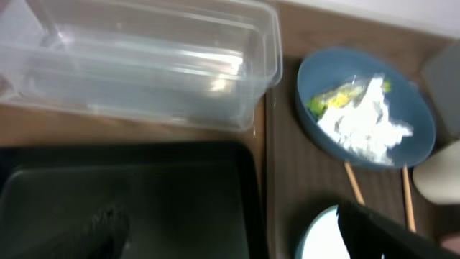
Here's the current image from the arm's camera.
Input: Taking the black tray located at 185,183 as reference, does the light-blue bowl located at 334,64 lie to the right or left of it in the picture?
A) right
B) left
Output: A
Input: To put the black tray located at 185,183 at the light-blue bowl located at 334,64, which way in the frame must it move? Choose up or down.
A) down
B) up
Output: B
